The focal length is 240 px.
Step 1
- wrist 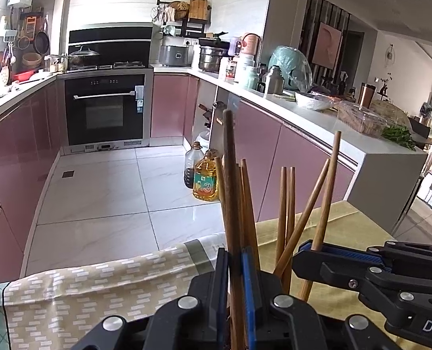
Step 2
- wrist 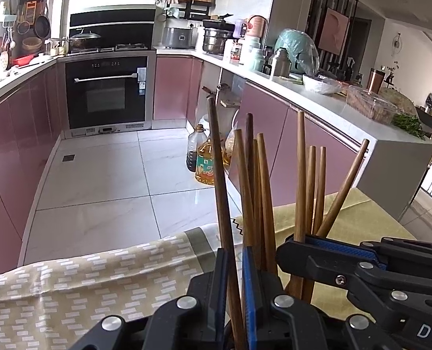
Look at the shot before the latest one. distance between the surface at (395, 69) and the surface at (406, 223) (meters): 3.4
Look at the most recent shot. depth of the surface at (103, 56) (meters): 1.7
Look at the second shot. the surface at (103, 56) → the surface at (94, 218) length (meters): 1.4
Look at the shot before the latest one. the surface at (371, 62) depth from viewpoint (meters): 3.5
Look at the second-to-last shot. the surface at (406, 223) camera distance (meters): 2.2
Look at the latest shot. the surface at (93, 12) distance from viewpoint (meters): 1.8
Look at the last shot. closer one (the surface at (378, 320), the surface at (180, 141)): surface at (378, 320)
